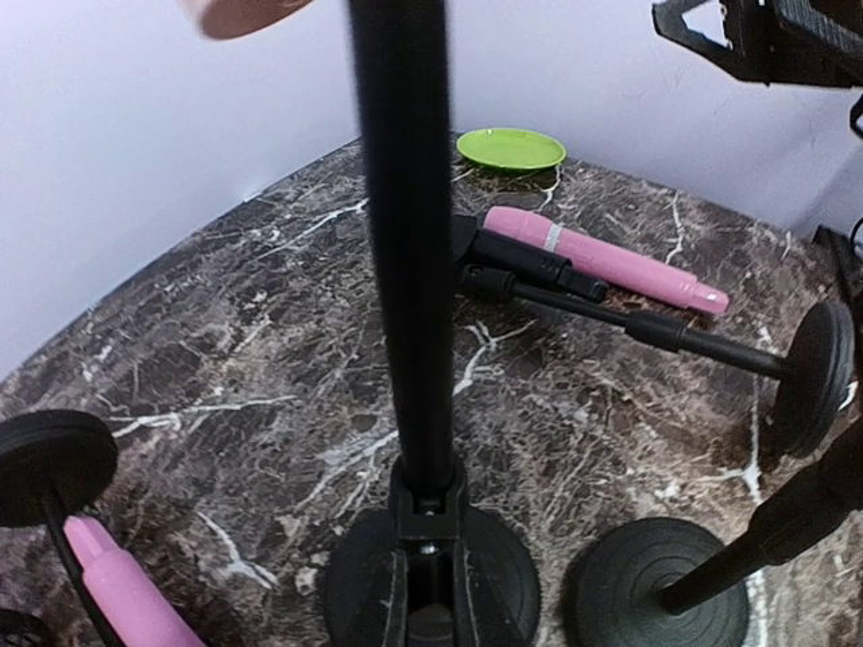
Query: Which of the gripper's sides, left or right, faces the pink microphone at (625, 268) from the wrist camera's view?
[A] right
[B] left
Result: A
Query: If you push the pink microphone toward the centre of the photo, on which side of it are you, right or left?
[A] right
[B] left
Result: A
